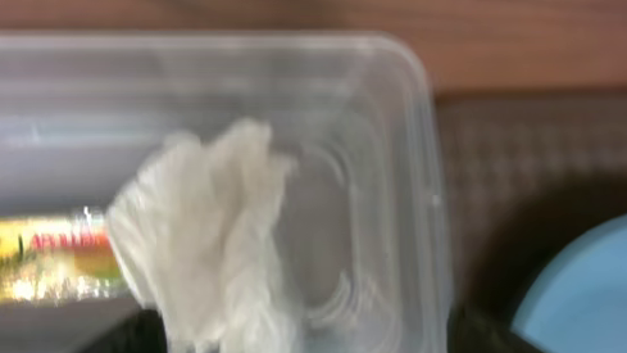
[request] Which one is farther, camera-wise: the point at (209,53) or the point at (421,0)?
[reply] the point at (421,0)
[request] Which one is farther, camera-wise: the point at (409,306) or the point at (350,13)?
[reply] the point at (350,13)
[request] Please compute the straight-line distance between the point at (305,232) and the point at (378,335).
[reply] approx. 7.0 centimetres
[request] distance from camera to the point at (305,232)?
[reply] approx. 24.2 centimetres
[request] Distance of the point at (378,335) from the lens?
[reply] approx. 23.2 centimetres
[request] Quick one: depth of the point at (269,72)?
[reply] approx. 26.2 centimetres
